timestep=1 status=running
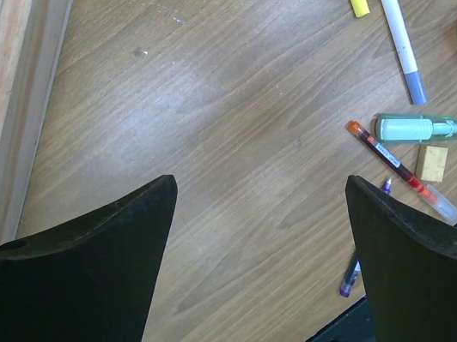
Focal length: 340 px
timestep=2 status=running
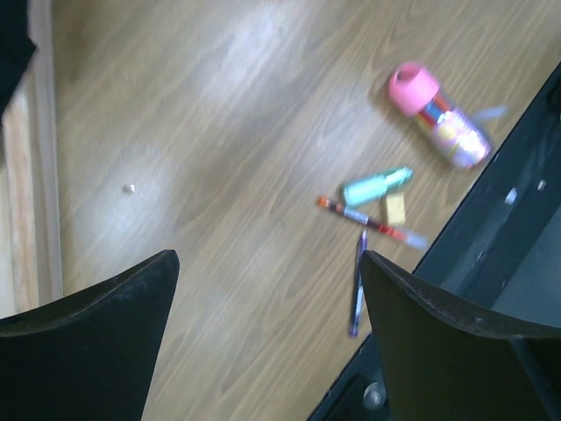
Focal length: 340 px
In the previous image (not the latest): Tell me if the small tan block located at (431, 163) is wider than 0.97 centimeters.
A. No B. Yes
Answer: B.
